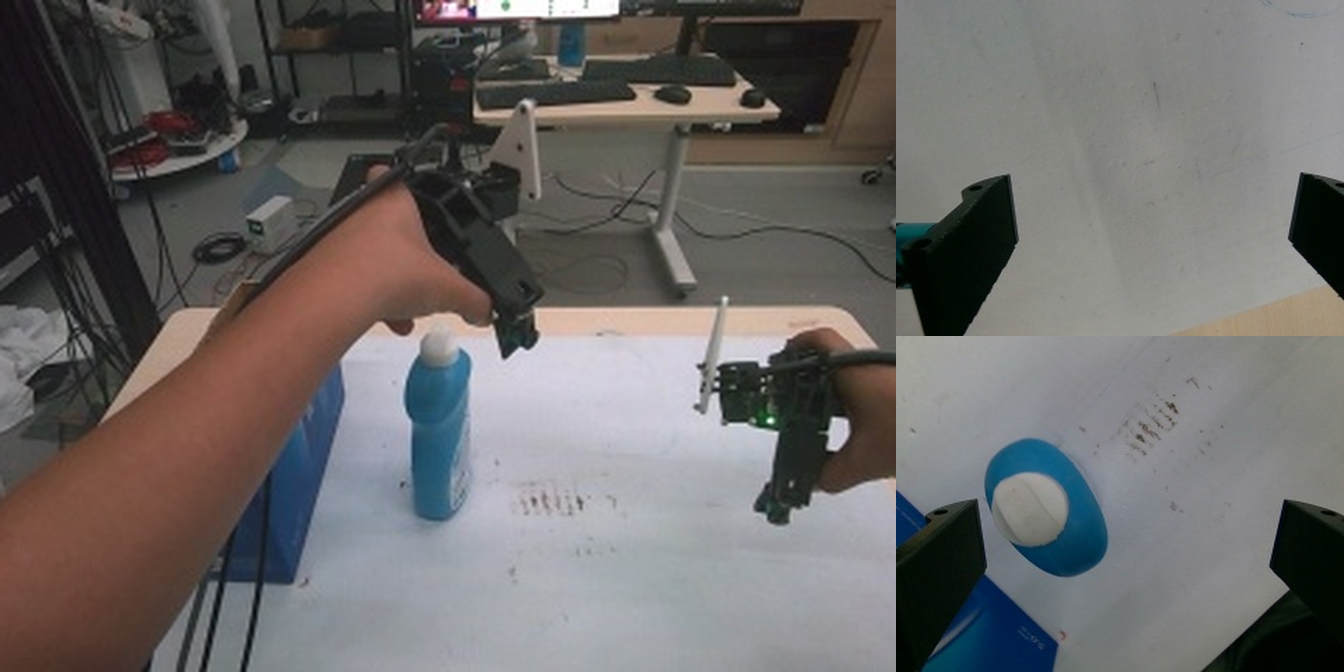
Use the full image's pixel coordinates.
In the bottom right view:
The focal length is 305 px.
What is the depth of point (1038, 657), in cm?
29.1
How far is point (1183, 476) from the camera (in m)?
0.323
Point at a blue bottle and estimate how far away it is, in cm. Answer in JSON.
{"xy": [1046, 517], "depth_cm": 12.7}
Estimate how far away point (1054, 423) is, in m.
0.314
